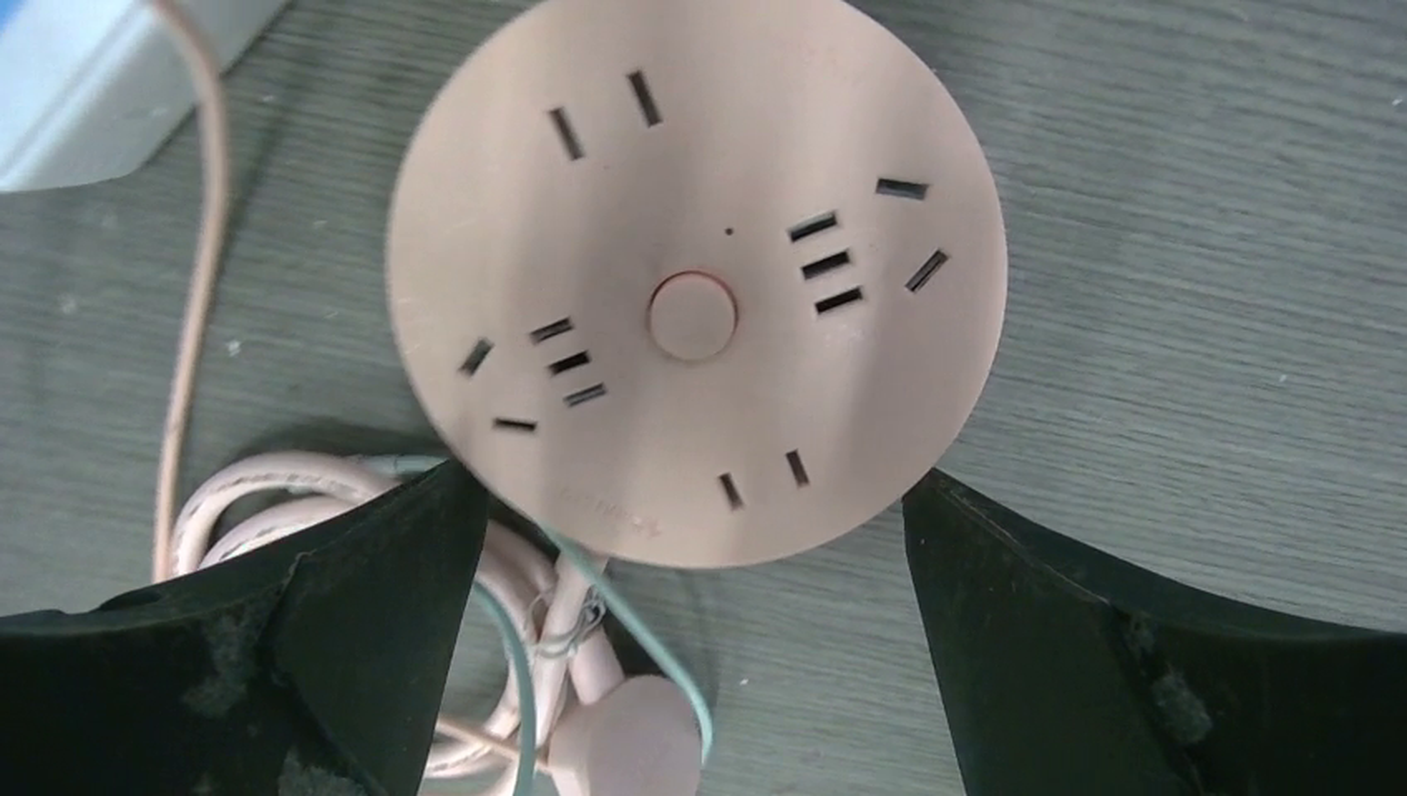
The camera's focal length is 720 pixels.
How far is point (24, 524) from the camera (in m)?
0.175
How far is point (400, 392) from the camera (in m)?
0.156
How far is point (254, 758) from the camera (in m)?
0.075
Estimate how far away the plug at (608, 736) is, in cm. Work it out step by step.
Real size ≈ 3.6 cm
Opposite edges: (553, 736), (699, 736)
Apparent size = 699 - 553 = 146 px
Distance = focal length · real size / apparent size = 720 · 3.6 / 146 = 17.8 cm
